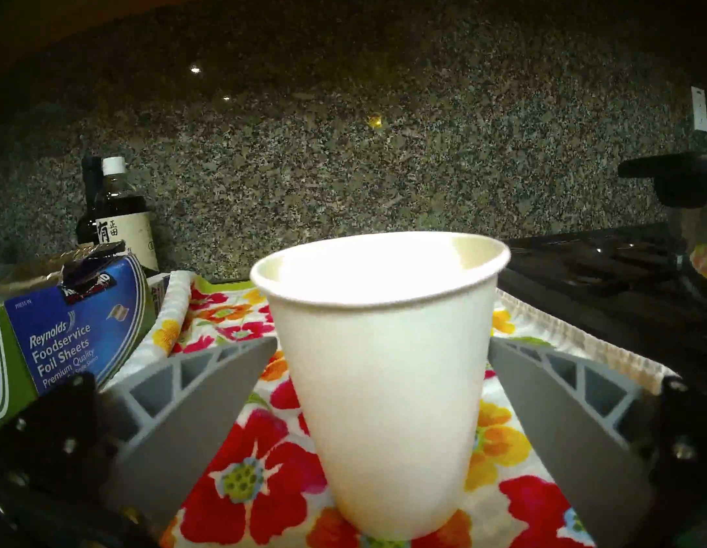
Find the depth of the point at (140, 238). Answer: 39.7 cm.
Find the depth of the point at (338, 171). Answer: 49.7 cm.
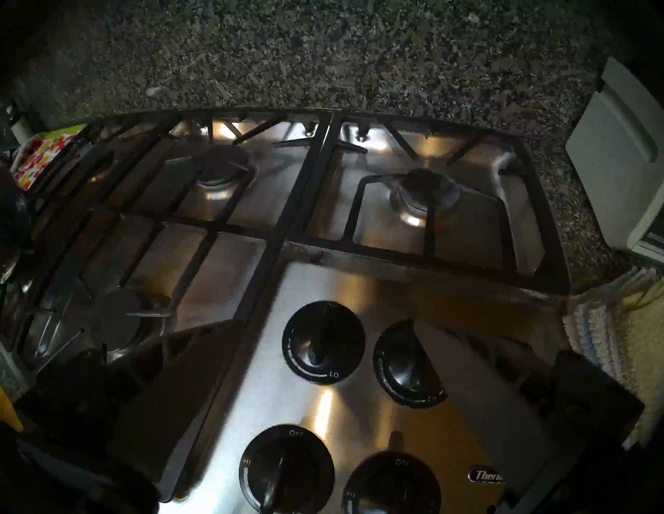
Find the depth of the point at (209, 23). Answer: 33.0 cm.
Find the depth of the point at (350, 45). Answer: 33.1 cm.
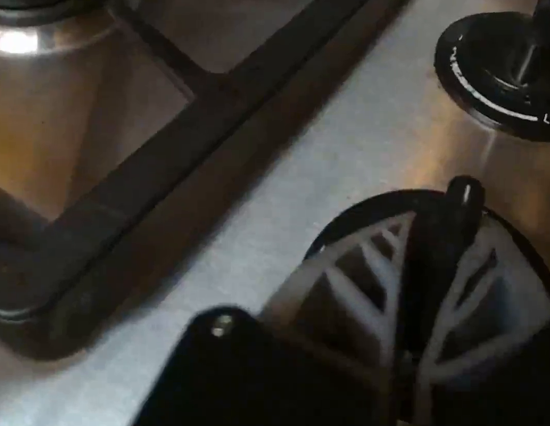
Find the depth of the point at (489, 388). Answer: 6.9 cm.
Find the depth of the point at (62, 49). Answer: 21.2 cm.
